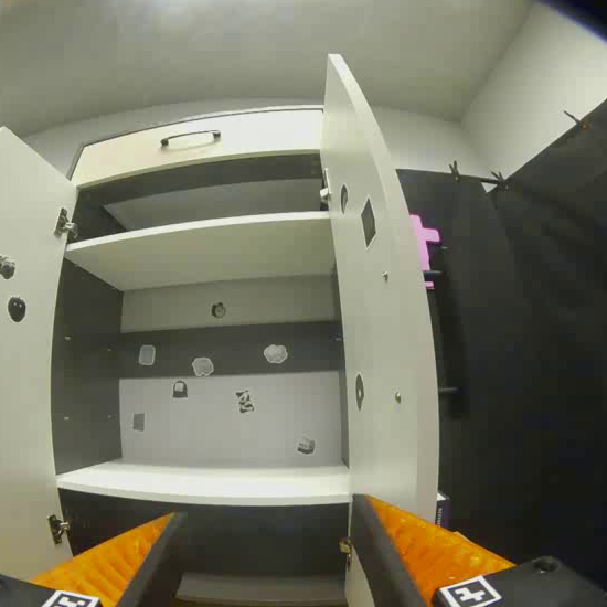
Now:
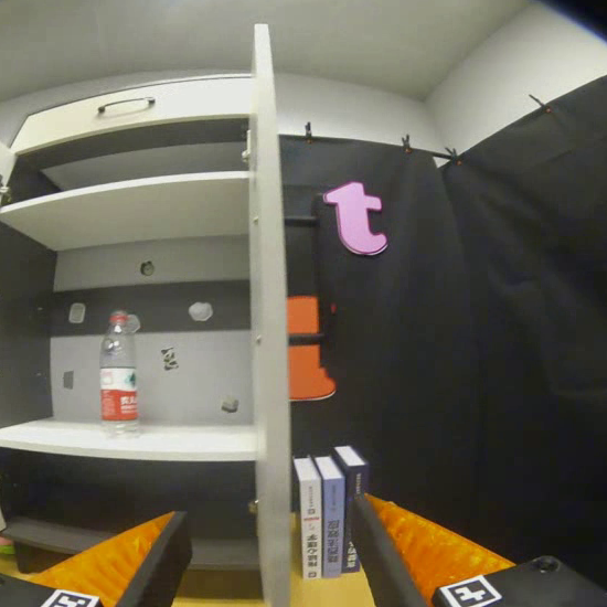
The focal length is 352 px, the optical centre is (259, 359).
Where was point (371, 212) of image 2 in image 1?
[430, 245]
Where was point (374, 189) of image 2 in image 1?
[431, 220]
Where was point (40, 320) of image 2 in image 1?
[108, 362]
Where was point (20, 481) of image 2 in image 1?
[93, 525]
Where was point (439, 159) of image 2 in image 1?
[487, 184]
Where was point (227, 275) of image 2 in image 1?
[301, 316]
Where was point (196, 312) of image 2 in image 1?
[271, 355]
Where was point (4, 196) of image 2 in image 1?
[71, 233]
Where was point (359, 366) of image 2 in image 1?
hidden
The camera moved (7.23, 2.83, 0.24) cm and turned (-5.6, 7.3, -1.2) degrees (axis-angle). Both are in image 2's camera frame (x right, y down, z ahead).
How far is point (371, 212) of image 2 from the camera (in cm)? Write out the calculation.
Same point in image 1: (430, 245)
Lens distortion: too large to triangulate
Estimated depth ≈ 101.5 cm
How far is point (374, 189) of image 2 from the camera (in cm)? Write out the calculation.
Same point in image 1: (431, 220)
Lens distortion: too large to triangulate
Estimated depth ≈ 101.8 cm
